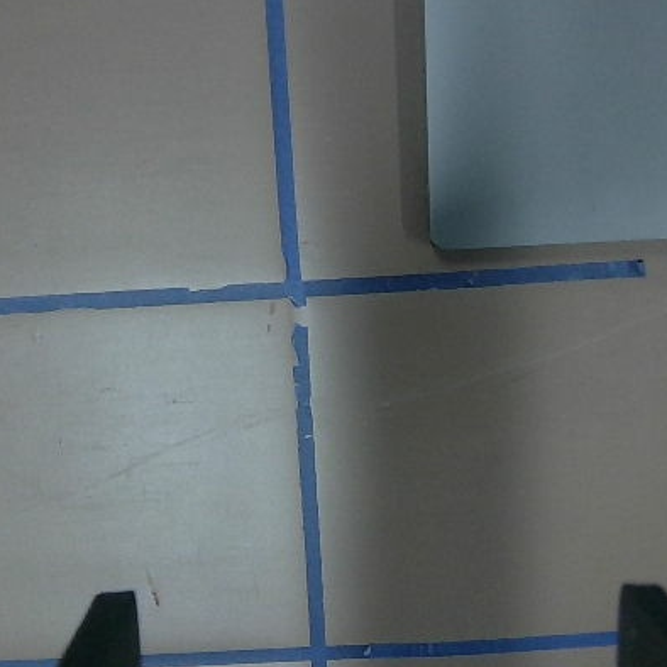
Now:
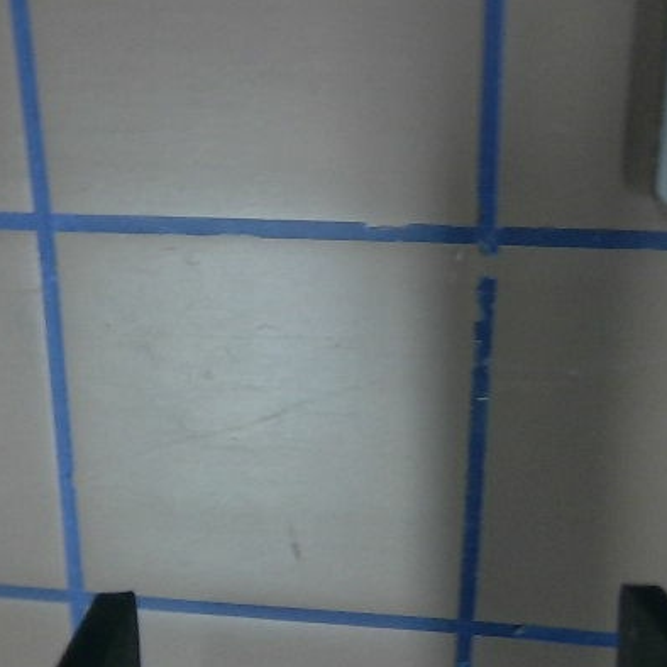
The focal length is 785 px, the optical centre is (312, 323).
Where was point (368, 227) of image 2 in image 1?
[190, 292]
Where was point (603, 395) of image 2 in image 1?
[414, 422]
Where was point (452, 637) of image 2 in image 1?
[307, 665]
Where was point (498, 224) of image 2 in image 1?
[303, 278]
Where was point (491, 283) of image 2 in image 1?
[304, 331]
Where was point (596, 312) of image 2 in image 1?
[397, 349]
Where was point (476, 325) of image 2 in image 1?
[295, 370]
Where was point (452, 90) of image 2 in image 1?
[248, 169]
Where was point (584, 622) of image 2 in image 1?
[431, 637]
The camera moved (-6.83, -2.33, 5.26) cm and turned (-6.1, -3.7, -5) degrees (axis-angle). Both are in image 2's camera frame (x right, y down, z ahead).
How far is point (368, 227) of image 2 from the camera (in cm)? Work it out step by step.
Same point in image 1: (190, 292)
Lens distortion: small
With the camera's turn undone = (190, 292) rotated by (6.1, 3.7, 5) degrees = (247, 200)
Parallax in x = 247 - 368 = -121 px
Pixels from centre = 247 - 312 = -65 px
Depth = (focal length × move right - pixels from centre × move ahead) / parallax = (785 × (-6.83) - (-65) × 5.26) / (-121) = (-5361.55 - (-341.9)) / (-121) = -5019.65 / (-121) = 41.5 cm
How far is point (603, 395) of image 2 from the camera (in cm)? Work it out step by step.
Same point in image 1: (414, 422)
Lens distortion: small
With the camera's turn undone = (414, 422) rotated by (6.1, 3.7, 5) degrees = (460, 349)
Parallax in x = 460 - 603 = -143 px
Pixels from centre = 460 - 312 = 148 px
Depth = (focal length × move right - pixels from centre × move ahead) / parallax = (785 × (-6.83) - 148 × 5.26) / (-143) = (-5361.55 - 778.48) / (-143) = -6140.03 / (-143) = 42.9 cm
